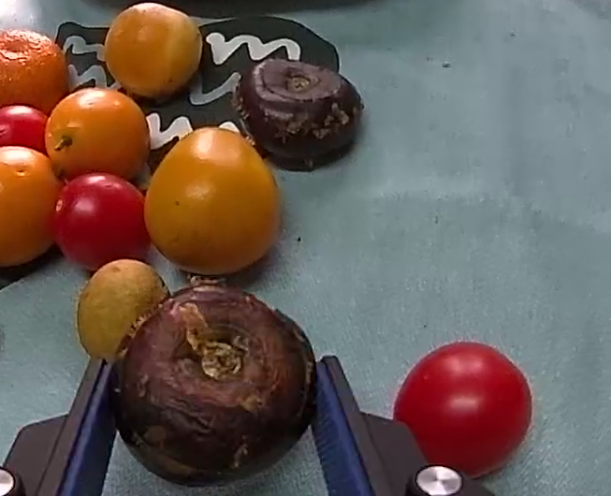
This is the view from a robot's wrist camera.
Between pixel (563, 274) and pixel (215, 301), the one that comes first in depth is pixel (215, 301).
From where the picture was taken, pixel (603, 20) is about 9.1 inches away.
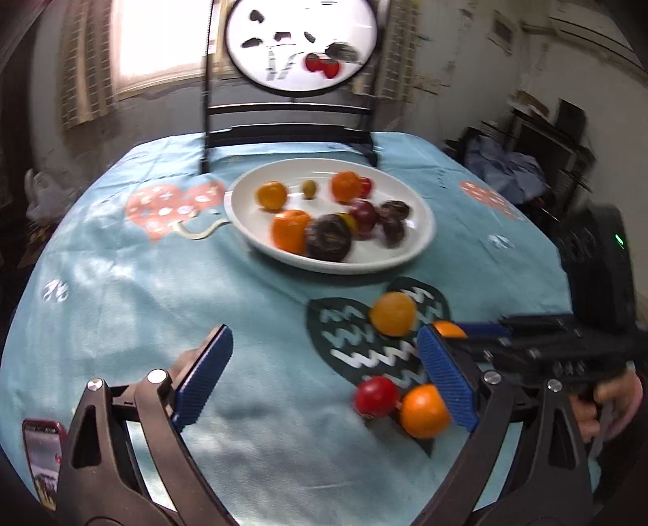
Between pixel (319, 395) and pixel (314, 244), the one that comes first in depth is pixel (319, 395).
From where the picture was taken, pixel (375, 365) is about 7.1 inches away.
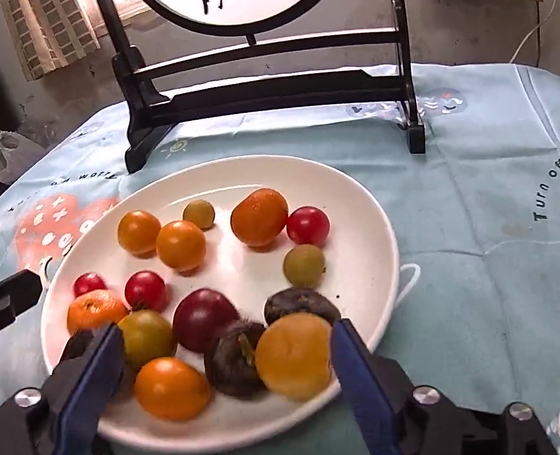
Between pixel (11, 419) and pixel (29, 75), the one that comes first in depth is pixel (11, 419).
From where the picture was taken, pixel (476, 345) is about 7.0 inches away.
